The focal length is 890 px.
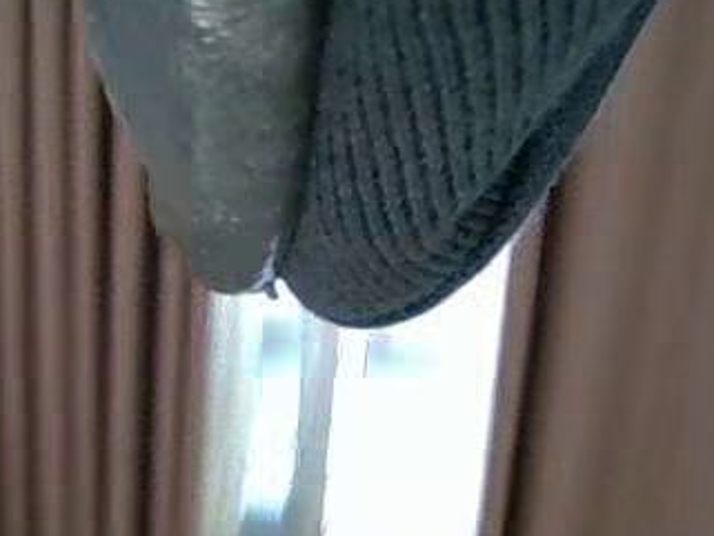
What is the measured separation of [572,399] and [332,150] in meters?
1.10

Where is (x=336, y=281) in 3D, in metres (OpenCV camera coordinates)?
(-0.002, 0.001, 0.088)

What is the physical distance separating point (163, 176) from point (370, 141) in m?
0.02

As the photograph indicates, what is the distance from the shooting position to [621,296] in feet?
3.68

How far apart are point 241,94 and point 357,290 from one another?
0.02 metres

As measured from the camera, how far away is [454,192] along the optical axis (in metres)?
0.07

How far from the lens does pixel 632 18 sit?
0.246ft

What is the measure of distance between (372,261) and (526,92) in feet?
0.07

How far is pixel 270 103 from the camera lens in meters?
0.08

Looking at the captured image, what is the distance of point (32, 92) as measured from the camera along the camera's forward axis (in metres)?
1.10

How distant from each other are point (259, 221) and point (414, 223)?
13mm

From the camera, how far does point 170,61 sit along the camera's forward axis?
0.07 metres

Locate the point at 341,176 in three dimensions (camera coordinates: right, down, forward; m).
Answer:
(-0.002, -0.008, 0.077)

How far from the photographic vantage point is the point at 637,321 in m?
1.15

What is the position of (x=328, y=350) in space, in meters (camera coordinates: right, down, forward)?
(-0.043, 0.117, 1.261)

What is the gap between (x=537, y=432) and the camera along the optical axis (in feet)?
3.76

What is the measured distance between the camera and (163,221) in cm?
8.6
